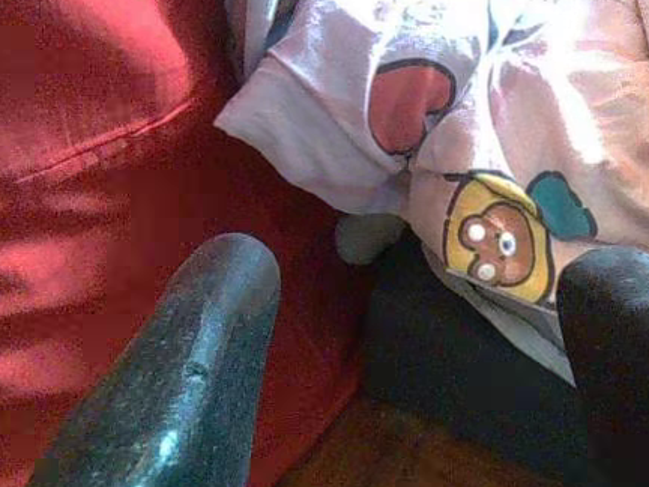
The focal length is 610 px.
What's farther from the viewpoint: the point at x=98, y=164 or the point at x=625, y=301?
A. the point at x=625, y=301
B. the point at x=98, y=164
B.

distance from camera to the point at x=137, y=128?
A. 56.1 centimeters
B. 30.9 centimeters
B.

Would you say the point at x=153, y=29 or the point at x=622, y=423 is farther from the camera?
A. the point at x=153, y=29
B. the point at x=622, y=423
A.

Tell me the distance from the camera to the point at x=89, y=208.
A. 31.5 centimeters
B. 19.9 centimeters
A.

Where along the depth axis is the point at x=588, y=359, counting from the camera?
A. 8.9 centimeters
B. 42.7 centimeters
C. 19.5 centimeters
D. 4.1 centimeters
A.

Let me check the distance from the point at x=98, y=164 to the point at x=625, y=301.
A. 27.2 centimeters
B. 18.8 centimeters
A.

